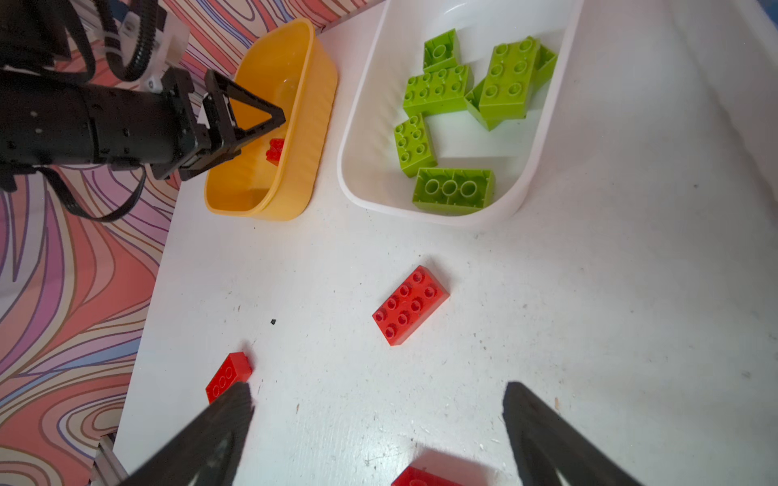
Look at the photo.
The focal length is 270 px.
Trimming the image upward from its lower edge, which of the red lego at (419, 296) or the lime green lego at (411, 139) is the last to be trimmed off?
the lime green lego
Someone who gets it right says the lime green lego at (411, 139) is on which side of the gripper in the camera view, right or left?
right
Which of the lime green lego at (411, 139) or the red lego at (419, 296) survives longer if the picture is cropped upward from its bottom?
the lime green lego
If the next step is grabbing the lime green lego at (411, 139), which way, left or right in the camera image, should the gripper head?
right
